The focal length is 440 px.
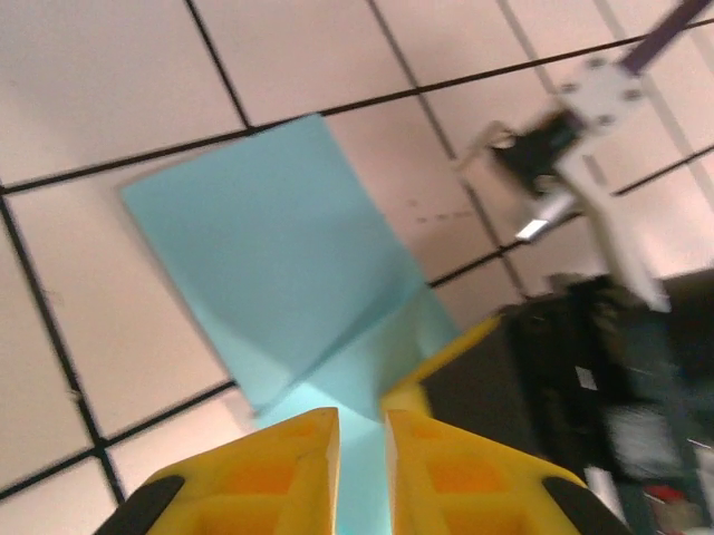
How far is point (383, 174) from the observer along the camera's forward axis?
22.2 cm

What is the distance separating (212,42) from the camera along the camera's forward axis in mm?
208

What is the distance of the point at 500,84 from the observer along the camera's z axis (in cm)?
26.9

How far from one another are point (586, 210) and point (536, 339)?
44 mm

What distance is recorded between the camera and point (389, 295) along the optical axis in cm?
20.6

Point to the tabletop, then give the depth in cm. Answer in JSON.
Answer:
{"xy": [102, 78], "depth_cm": 18.6}

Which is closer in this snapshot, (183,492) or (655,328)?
(183,492)

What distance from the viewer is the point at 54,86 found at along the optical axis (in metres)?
0.178

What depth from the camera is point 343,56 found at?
233 millimetres

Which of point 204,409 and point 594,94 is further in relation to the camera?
point 204,409

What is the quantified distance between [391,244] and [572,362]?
10.1 cm

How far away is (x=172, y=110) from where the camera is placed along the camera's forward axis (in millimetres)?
192

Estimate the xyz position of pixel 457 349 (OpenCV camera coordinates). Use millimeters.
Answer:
(40, 31, 170)

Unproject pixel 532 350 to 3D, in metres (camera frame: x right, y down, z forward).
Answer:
(0.058, 0.026, 0.143)

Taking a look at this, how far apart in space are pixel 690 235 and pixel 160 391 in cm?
33.3

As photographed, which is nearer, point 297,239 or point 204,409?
point 204,409

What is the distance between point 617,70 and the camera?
125 mm

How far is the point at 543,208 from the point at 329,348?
0.101 m
